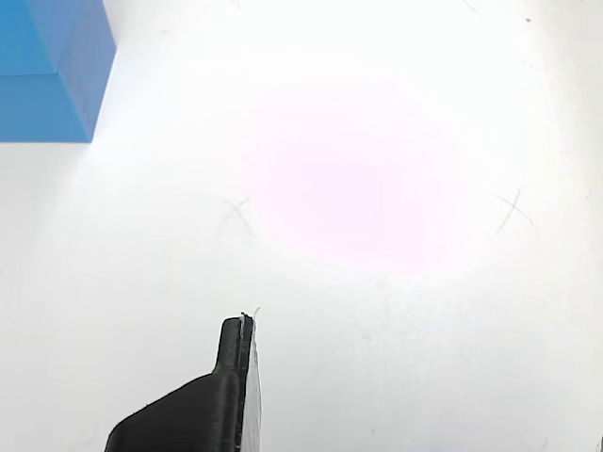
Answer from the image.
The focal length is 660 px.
(1) Quick one: depth of pixel [432, 349]? Roughly is fine.
Solution: 8 inches
(2) Quick one: depth of pixel [468, 246]? Roughly is fine.
Solution: 9 inches
(3) Quick one: depth of pixel [90, 208]? Roughly is fine.
Solution: 9 inches
(4) Quick one: depth of pixel [32, 47]? Roughly is fine.
Solution: 7 inches
(5) Quick one: depth of pixel [314, 80]? Roughly is fine.
Solution: 10 inches
(6) Quick one: depth of pixel [476, 185]? Roughly is fine.
Solution: 9 inches
(7) Not the pixel distance, the real one: how far is pixel [90, 208] from pixel [432, 349]? Roughly is fine.
Solution: 5 inches
(8) If I'm looking through this camera, how far away is pixel [13, 325]? Roughly is fine.
Solution: 8 inches
